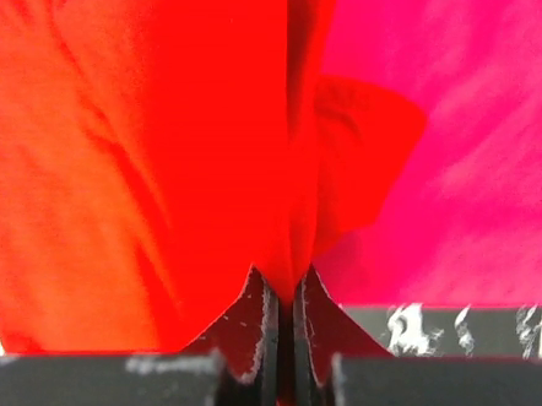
- Quick check: how far is the spot at (x=188, y=70) from the spot at (x=491, y=297), in cm? A rough figure will do. Return JSON.
- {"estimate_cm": 21}
- How much distance separates the camera from the spot at (x=491, y=297), in cm? A rough figure will do. Return JSON.
- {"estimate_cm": 27}
- Estimate the extra distance from the camera to the spot at (x=386, y=27) compared with the spot at (x=71, y=371). Give it in cm. A rough figure will do. Return JSON.
- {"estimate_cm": 21}
- Is the spot at (x=83, y=176) nearer than 40 cm to the camera or not? Return JSON.
- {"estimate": true}
